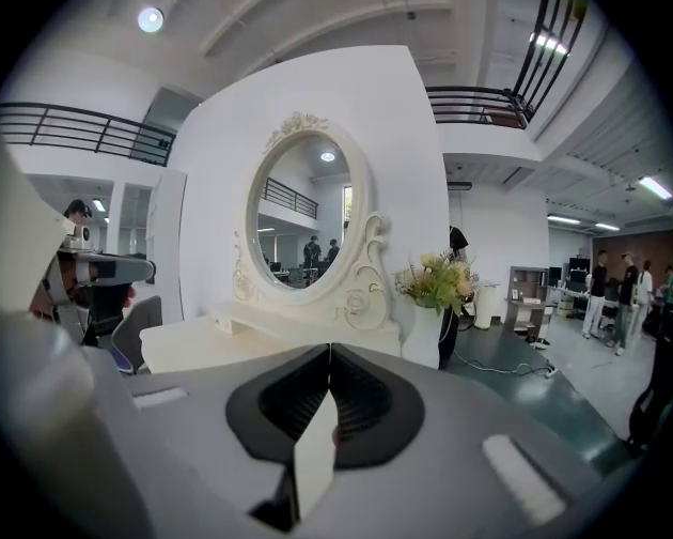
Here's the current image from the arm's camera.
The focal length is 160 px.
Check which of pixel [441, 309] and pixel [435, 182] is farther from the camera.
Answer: pixel [435, 182]
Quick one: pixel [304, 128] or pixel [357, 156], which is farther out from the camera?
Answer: pixel [304, 128]
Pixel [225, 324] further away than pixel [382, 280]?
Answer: Yes
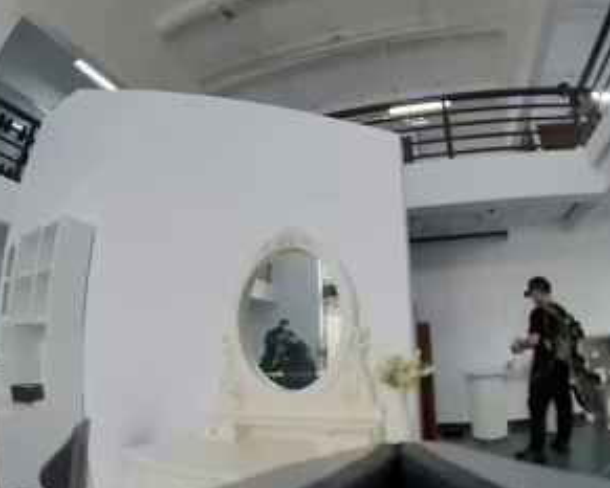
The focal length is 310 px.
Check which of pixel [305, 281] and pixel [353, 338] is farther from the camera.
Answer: pixel [305, 281]
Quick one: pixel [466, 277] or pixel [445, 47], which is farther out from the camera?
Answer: pixel [445, 47]
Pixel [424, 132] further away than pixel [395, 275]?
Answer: Yes
